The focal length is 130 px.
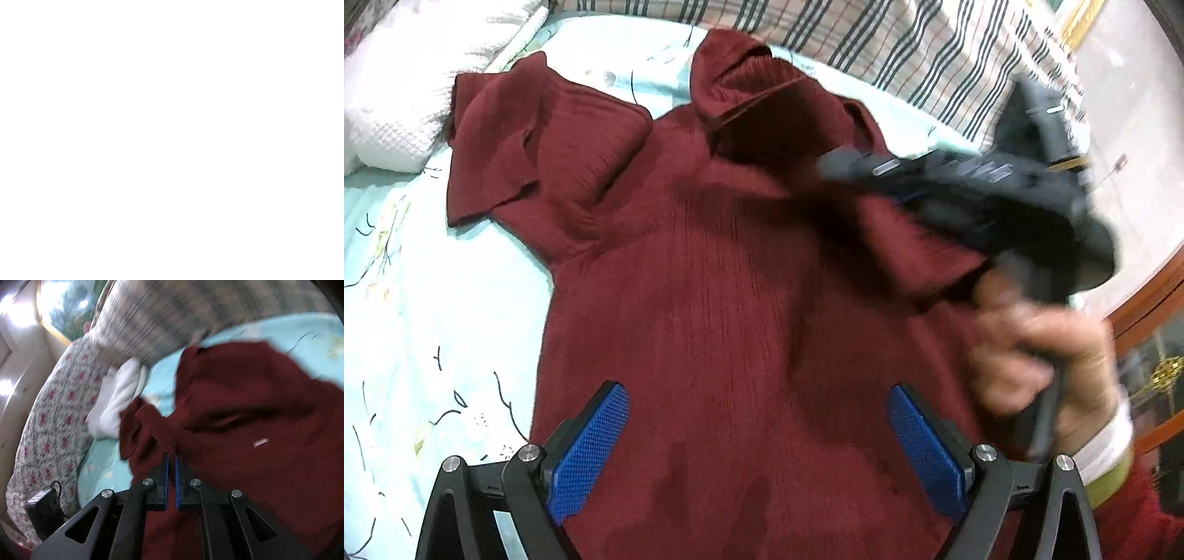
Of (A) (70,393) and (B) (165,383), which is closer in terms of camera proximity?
(B) (165,383)

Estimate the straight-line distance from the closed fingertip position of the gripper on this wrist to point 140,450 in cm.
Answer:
15.4

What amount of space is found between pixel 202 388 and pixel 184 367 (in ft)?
0.270

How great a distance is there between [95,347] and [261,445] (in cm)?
73.0

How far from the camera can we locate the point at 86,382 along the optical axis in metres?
0.544

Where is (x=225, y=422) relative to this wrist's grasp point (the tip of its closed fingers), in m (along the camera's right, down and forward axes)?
(0.070, -0.036, 0.034)

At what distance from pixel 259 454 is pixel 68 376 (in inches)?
28.24

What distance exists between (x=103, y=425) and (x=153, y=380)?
0.239 m

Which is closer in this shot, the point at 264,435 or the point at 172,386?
the point at 264,435

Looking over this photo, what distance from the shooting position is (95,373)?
1.908 feet

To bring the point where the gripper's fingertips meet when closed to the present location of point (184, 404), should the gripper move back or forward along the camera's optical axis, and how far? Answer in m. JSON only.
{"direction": "forward", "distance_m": 0.094}

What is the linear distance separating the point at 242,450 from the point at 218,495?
9.1 cm

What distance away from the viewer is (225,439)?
0.158 m

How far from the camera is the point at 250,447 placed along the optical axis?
135 millimetres

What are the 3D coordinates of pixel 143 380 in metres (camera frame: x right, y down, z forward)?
(-0.106, -0.155, 0.485)

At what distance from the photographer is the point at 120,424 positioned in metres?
0.365

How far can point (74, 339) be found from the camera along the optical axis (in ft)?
2.773

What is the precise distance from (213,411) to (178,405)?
0.269 ft

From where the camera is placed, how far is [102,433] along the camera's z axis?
48.3 centimetres

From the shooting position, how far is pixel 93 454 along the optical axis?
52.8cm

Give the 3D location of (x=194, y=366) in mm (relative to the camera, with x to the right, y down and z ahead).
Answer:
(43, -96, 216)

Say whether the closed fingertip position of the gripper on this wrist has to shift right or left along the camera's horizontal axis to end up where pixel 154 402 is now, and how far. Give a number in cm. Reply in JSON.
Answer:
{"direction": "left", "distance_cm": 4.7}

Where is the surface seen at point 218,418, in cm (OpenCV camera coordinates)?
(6.5, -0.4, 17.0)

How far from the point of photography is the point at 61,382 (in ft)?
1.404

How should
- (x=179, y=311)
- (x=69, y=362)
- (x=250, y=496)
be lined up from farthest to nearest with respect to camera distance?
1. (x=69, y=362)
2. (x=179, y=311)
3. (x=250, y=496)

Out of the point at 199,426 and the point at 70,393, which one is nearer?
the point at 199,426

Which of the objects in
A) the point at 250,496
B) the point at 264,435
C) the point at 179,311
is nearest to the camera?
the point at 250,496
